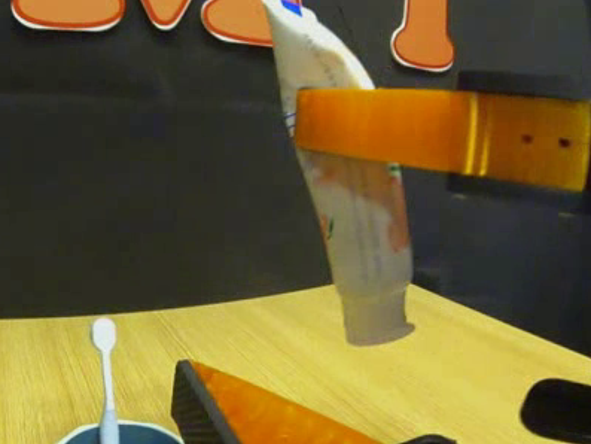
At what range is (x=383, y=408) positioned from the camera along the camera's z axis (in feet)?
1.529

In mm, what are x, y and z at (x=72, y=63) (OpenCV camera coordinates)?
(-230, -195, 442)

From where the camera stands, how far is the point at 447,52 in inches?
29.91

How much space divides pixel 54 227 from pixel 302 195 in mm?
345

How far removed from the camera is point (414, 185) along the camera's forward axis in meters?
0.735

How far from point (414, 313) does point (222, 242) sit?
1.072 ft

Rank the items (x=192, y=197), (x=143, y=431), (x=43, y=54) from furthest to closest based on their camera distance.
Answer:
(x=192, y=197), (x=43, y=54), (x=143, y=431)

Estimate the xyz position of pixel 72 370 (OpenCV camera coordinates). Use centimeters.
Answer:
(-22.0, 18.8, 45.2)

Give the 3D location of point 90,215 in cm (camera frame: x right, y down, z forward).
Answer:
(-23.6, -0.7, 51.3)

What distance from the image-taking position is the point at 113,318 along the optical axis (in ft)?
1.887

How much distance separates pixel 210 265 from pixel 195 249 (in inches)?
1.50

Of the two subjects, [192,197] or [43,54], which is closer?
[43,54]

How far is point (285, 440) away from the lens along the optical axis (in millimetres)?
114

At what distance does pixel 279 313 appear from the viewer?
674 mm

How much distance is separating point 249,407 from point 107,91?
17.87 inches

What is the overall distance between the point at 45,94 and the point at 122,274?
0.270 metres

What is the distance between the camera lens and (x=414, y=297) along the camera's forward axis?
0.776 m

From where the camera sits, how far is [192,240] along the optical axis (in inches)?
23.74

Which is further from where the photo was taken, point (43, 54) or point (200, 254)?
point (200, 254)

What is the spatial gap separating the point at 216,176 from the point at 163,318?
8.70 inches

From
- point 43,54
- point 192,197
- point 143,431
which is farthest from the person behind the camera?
point 192,197

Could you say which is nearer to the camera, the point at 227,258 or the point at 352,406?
the point at 352,406

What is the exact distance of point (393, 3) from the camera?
689mm
